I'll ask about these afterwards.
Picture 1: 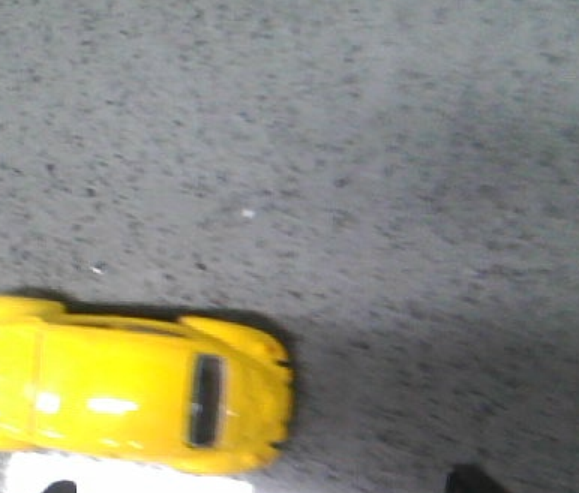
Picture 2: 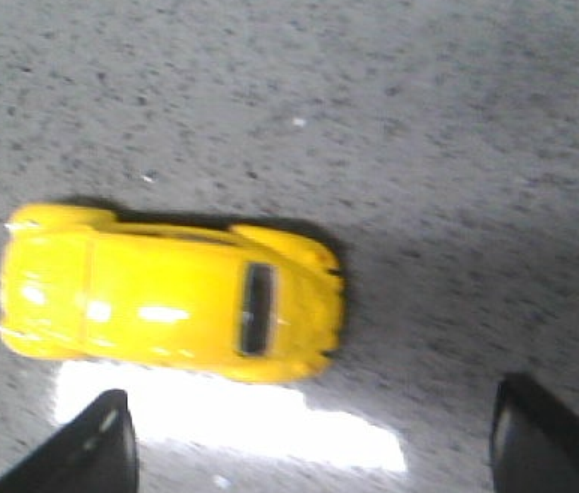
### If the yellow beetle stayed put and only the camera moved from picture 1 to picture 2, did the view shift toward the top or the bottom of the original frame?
The bottom.

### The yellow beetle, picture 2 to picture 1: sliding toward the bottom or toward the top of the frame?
Toward the bottom.

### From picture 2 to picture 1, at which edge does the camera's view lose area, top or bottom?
Bottom.

